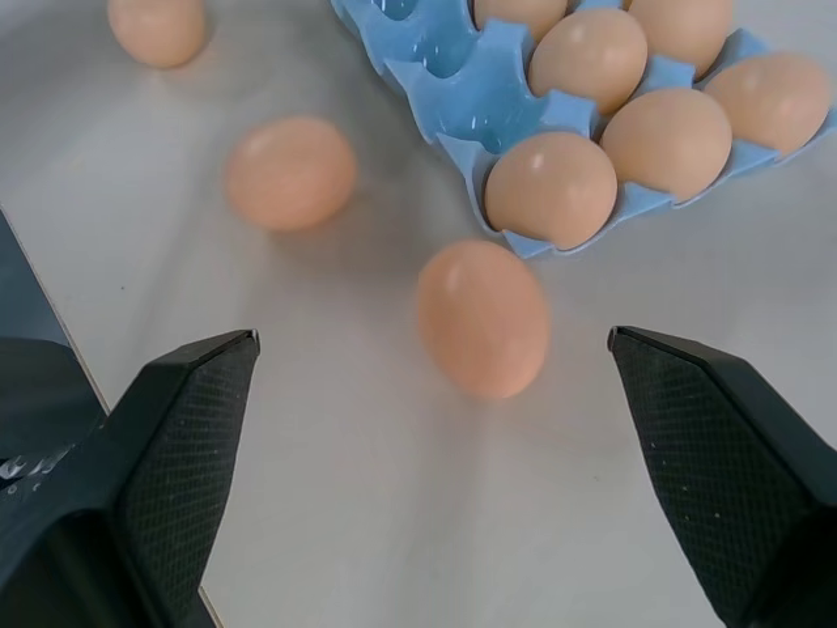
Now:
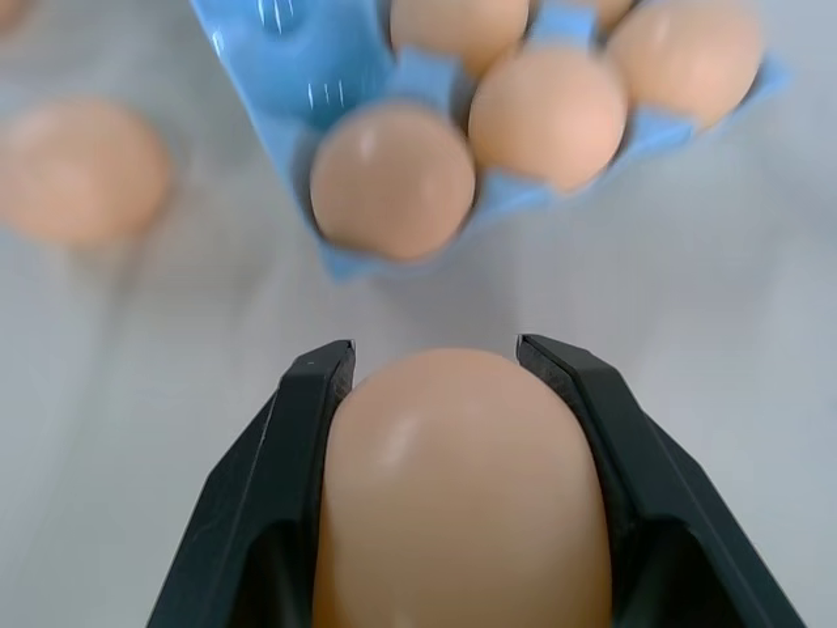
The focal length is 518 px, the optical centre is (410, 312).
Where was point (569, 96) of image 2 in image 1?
[689, 129]
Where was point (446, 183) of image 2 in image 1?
[600, 192]
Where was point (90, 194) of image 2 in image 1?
[304, 194]
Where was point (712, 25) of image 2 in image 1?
[795, 79]
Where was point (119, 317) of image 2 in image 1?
[304, 296]
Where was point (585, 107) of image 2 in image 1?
[701, 139]
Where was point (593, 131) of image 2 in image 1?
[706, 156]
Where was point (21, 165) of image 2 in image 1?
[257, 170]
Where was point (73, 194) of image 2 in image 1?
[293, 193]
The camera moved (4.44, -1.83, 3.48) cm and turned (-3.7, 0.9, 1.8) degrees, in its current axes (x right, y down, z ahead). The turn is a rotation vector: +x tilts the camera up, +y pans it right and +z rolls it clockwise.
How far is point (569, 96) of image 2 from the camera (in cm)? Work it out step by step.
Match in image 1: (689, 129)
Lens distortion: small
Without the rotation = (689, 129) rotated by (3.7, -0.9, -1.8) degrees = (679, 83)
Disparity in x = 679 - 569 = 110 px
Pixels from centre = 679 - 410 = 269 px
Depth = (focal length · move right - pixels from centre · move ahead) / disparity = (518 · 4.44 - 269 · 3.48) / 110 = (2299.92 - 936.12) / 110 = 1363.8 / 110 = 12.4 cm
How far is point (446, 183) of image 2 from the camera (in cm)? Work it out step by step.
Match in image 1: (600, 192)
Lens distortion: small
Without the rotation = (600, 192) rotated by (3.7, -0.9, -1.8) degrees = (590, 151)
Disparity in x = 590 - 446 = 144 px
Pixels from centre = 590 - 410 = 180 px
Depth = (focal length · move right - pixels from centre · move ahead) / disparity = (518 · 4.44 - 180 · 3.48) / 144 = (2299.92 - 626.4) / 144 = 1673.52 / 144 = 11.6 cm
